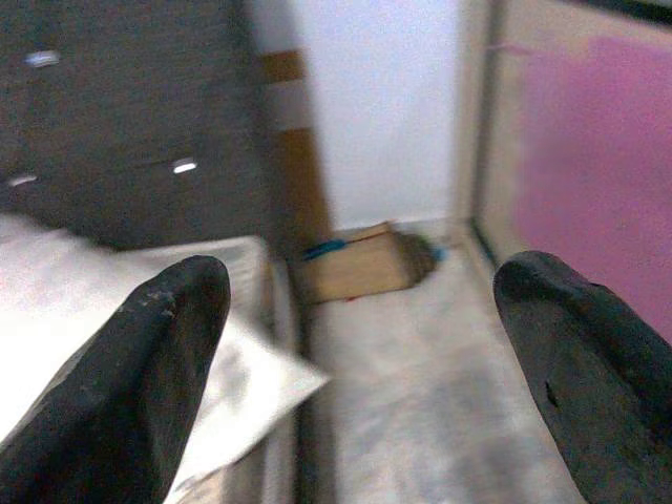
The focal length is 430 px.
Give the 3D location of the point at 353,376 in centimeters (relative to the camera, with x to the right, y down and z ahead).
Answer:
(3.6, 28.5, 98.2)

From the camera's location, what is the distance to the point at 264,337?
0.490 metres

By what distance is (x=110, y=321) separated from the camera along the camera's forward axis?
6.7 centimetres

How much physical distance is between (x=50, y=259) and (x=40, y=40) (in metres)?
0.306

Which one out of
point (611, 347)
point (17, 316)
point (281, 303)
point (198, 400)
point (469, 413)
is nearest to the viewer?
point (611, 347)

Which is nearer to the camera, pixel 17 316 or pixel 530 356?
pixel 530 356

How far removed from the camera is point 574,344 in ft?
0.227

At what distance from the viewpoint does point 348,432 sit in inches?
34.75

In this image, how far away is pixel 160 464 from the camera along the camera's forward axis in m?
0.068

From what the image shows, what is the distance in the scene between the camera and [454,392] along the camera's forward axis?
927mm

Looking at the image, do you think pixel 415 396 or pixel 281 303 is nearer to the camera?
pixel 281 303

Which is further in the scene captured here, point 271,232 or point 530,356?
point 271,232

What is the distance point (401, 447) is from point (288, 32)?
0.917 meters

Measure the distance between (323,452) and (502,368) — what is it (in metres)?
0.437

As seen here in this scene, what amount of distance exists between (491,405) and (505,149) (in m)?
0.553

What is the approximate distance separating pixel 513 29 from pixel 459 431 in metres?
0.806

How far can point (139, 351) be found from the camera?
6.2 centimetres

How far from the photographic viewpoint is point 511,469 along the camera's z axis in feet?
2.637

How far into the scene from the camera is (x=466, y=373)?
37.80 inches

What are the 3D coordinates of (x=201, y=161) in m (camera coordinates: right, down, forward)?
(-0.222, -0.148, 0.694)

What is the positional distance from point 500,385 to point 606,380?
37.89 inches

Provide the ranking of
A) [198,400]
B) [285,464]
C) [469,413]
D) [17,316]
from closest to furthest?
[198,400]
[17,316]
[285,464]
[469,413]

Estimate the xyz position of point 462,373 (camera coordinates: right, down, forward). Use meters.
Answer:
(0.282, 0.273, 0.961)
